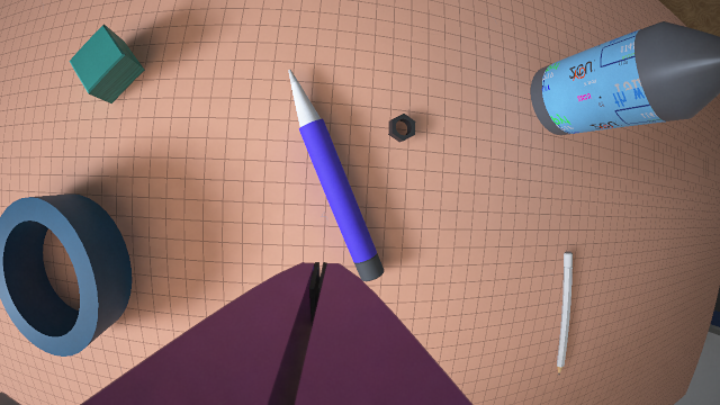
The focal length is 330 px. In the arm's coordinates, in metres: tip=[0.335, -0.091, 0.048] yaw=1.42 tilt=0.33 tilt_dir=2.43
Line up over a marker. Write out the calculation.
Marker: at (335, 186)
Where the gripper would land: (308, 231)
Error right in the picture ≈ 0.016 m
Error up in the picture ≈ 0.030 m
Picture right, in the arm's axes = (cos(yaw), sin(yaw)) = (cos(1.42), sin(1.42)) = (0.150, 0.989)
Picture up, in the arm's axes = (-sin(yaw), cos(yaw)) = (-0.989, 0.150)
Move = error right * picture right + error up * picture up = 0.016 * (0.150, 0.989) + 0.030 * (-0.989, 0.150) = (-0.027, 0.020) m
Goal = tip + move = (0.335, -0.091) + (-0.027, 0.020) = (0.308, -0.071) m
Distance to move = sqrt((-0.027)^2 + 0.020^2) = 0.034 m
Already lined up (within 0.02 m)? 0.034 >= 0.02, so no
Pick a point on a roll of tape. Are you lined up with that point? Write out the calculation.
Roll of tape: at (89, 258)
Where the gripper would land: (308, 231)
Error right in the picture ≈ -0.130 m
Error up in the picture ≈ -0.011 m
Picture right, in the arm's axes = (cos(yaw), sin(yaw)) = (cos(1.42), sin(1.42)) = (0.150, 0.989)
Picture up, in the arm's axes = (-sin(yaw), cos(yaw)) = (-0.989, 0.150)
Move = error right * picture right + error up * picture up = -0.130 * (0.150, 0.989) + (-0.011) * (-0.989, 0.150) = (-0.009, -0.130) m
Goal = tip + move = (0.335, -0.091) + (-0.009, -0.130) = (0.326, -0.221) m
Distance to move = sqrt((-0.009)^2 + (-0.130)^2) = 0.130 m
Lined up (within 0.02 m)? 0.130 >= 0.02, so no
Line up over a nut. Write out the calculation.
Nut: at (408, 124)
Where the gripper would land: (308, 231)
Error right in the picture ≈ 0.065 m
Error up in the picture ≈ 0.073 m
Picture right, in the arm's axes = (cos(yaw), sin(yaw)) = (cos(1.42), sin(1.42)) = (0.150, 0.989)
Picture up, in the arm's axes = (-sin(yaw), cos(yaw)) = (-0.989, 0.150)
Move = error right * picture right + error up * picture up = 0.065 * (0.150, 0.989) + 0.073 * (-0.989, 0.150) = (-0.062, 0.075) m
Goal = tip + move = (0.335, -0.091) + (-0.062, 0.075) = (0.273, -0.016) m
Distance to move = sqrt((-0.062)^2 + 0.075^2) = 0.097 m
Already lined up (within 0.02 m)? 0.097 >= 0.02, so no
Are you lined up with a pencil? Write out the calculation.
Pencil: at (565, 309)
Where the gripper would land: (308, 231)
Error right in the picture ≈ 0.227 m
Error up in the picture ≈ -0.078 m
Picture right, in the arm's axes = (cos(yaw), sin(yaw)) = (cos(1.42), sin(1.42)) = (0.150, 0.989)
Picture up, in the arm's axes = (-sin(yaw), cos(yaw)) = (-0.989, 0.150)
Move = error right * picture right + error up * picture up = 0.227 * (0.150, 0.989) + (-0.078) * (-0.989, 0.150) = (0.111, 0.213) m
Goal = tip + move = (0.335, -0.091) + (0.111, 0.213) = (0.446, 0.122) m
Distance to move = sqrt(0.111^2 + 0.213^2) = 0.240 m
Lined up (within 0.02 m)? 0.240 >= 0.02, so no
